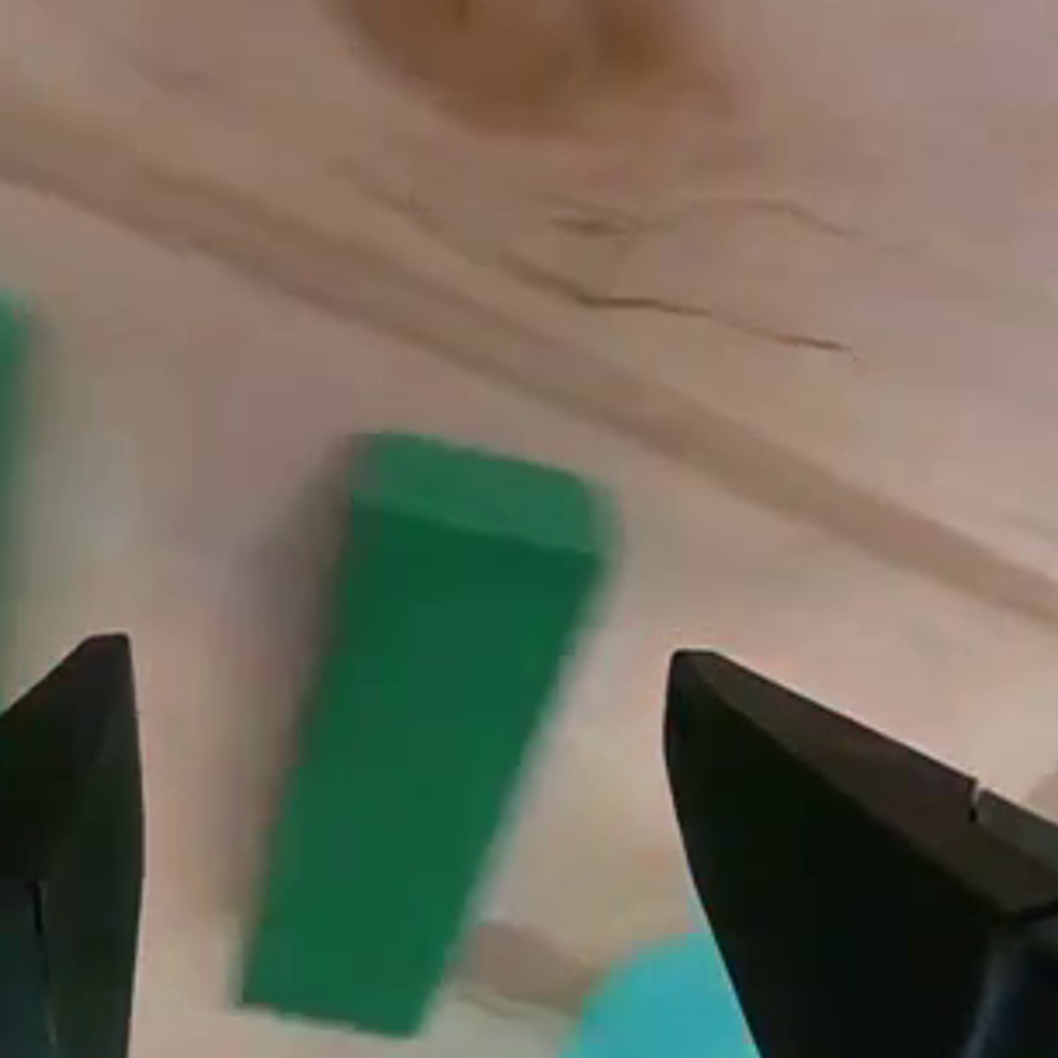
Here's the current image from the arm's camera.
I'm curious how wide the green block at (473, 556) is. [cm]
2.4 cm
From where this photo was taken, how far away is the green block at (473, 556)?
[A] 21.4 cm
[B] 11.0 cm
[B]
